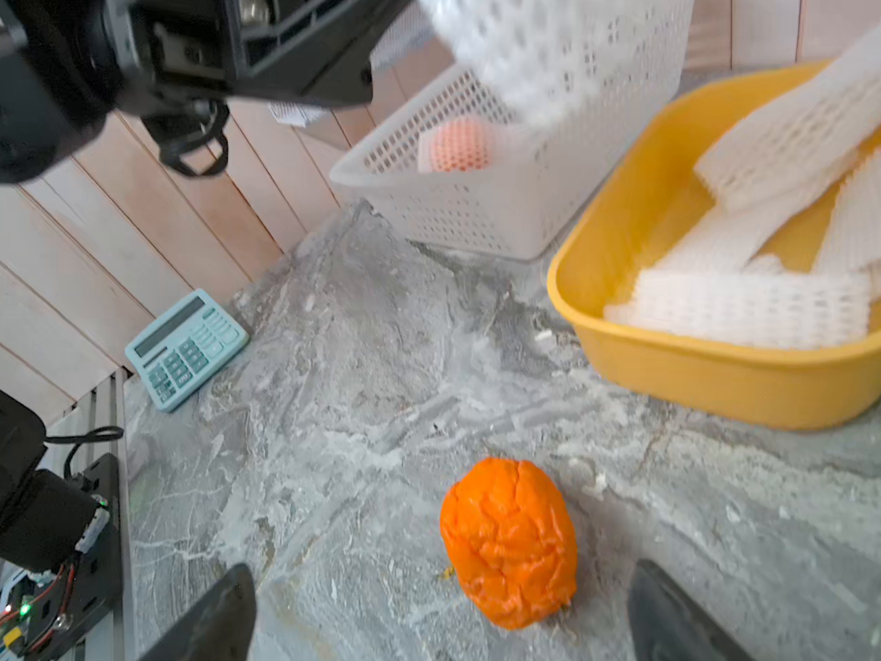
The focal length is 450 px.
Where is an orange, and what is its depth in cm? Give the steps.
Position in the image: (505, 525)
Edge pixels: (452, 563), (569, 518)
Size in the image = sqrt((569 - 452)^2 + (563 - 518)^2) = 125 px
Physical size: about 5.3 cm
Depth = focal length * physical size / size in the image = 450 * 5.3 / 125 = 19.1 cm
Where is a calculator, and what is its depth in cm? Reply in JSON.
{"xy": [194, 338], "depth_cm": 56.5}
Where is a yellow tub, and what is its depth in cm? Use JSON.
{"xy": [768, 387], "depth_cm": 19.4}
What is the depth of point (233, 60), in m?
0.165
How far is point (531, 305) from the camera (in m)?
0.369
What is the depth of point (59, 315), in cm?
60.4
